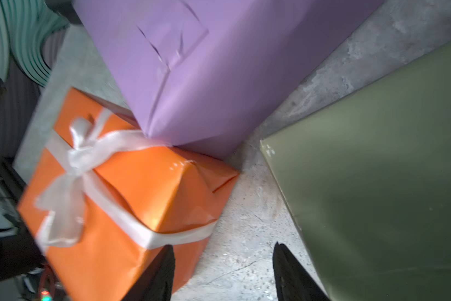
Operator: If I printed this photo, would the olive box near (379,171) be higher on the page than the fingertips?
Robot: yes
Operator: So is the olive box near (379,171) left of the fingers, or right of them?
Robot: right
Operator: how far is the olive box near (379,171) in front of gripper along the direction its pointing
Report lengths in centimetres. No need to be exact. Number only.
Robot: 4
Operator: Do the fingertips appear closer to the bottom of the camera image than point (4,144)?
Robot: yes
